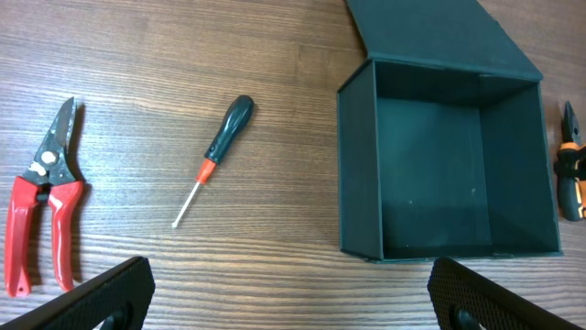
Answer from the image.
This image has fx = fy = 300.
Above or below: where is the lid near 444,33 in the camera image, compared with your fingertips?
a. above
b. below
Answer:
a.
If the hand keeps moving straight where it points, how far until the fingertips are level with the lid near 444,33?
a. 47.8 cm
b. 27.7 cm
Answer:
b.
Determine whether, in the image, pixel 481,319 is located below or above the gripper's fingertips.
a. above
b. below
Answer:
b.
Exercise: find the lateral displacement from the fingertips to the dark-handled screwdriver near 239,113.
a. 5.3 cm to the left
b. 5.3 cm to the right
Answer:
a.
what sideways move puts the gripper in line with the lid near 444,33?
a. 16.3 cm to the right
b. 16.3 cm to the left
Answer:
a.
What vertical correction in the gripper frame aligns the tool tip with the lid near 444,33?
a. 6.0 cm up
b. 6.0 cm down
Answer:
a.
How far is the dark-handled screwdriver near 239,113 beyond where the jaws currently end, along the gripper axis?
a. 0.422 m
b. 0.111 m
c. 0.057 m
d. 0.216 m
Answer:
d.
